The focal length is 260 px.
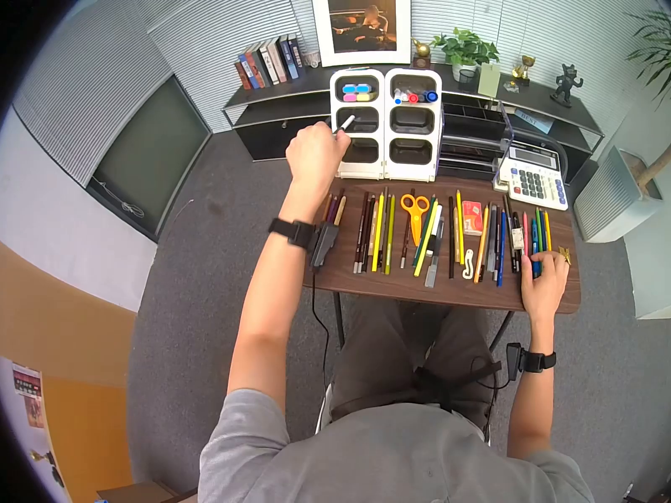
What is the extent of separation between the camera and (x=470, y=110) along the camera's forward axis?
1.221m

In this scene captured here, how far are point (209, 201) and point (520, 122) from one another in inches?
80.58

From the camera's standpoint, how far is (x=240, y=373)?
26.9 cm

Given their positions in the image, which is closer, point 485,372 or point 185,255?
point 485,372

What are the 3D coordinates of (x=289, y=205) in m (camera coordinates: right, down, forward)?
(-0.065, -0.064, 0.353)

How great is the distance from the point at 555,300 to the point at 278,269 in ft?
1.474

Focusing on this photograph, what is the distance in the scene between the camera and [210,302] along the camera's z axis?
1337 mm

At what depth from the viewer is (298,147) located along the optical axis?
350 millimetres

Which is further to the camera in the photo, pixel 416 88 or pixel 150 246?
pixel 150 246

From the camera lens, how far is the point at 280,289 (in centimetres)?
33.4

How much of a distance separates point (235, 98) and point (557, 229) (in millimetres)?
1627

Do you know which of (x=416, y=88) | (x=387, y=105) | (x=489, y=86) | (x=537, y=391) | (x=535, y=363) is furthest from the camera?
(x=489, y=86)

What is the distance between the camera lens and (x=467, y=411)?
416 millimetres

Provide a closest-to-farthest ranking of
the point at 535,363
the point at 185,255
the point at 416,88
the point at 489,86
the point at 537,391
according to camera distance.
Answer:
the point at 537,391, the point at 535,363, the point at 416,88, the point at 489,86, the point at 185,255

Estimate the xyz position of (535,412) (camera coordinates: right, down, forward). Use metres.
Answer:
(0.311, 0.258, 0.255)

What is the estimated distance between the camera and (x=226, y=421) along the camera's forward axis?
20.9cm

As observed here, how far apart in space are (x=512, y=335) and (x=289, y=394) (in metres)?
1.077

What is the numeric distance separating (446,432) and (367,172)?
0.503 m

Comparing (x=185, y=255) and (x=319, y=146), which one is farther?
(x=185, y=255)

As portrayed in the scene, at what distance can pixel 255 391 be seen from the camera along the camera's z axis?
0.247m

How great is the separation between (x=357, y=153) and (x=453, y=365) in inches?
20.93

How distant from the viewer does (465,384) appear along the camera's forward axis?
1.477ft

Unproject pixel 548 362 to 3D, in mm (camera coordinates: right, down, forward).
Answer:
(346, 183, 285)
